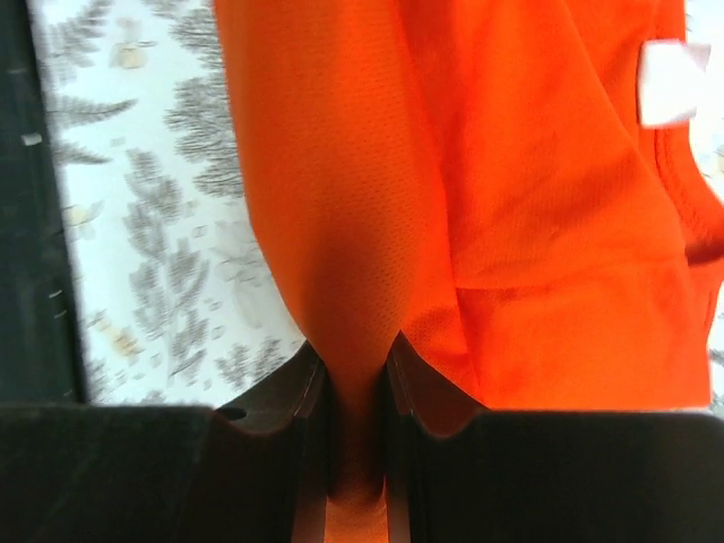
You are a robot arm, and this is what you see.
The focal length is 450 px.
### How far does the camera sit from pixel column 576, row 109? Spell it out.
Sixteen centimetres

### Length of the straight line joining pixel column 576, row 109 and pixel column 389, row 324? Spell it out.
Eleven centimetres

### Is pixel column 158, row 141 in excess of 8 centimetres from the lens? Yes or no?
Yes

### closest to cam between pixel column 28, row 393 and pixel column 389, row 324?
Pixel column 389, row 324

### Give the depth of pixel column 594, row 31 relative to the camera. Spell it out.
Fifteen centimetres

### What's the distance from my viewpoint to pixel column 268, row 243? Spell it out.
Eleven centimetres

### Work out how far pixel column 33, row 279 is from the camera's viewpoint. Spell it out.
Twenty-one centimetres

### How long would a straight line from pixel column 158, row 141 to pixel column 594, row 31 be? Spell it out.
Seventeen centimetres

